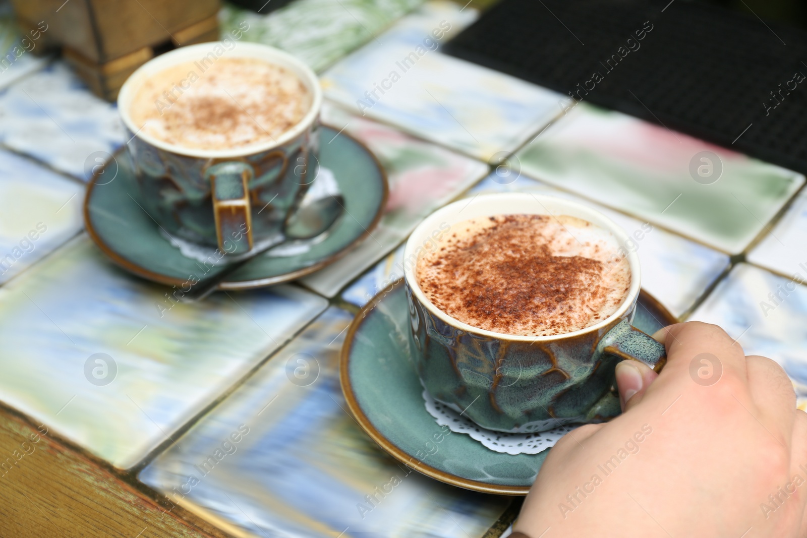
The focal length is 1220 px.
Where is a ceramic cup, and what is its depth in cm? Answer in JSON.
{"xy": [520, 360], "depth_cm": 47.9}
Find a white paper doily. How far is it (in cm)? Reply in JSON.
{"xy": [491, 435], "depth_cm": 51.1}
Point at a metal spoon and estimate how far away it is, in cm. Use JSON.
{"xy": [294, 231], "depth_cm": 61.9}
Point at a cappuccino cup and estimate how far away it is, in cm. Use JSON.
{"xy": [523, 311], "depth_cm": 49.9}
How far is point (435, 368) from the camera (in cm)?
50.7
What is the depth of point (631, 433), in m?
0.459
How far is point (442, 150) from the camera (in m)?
0.714
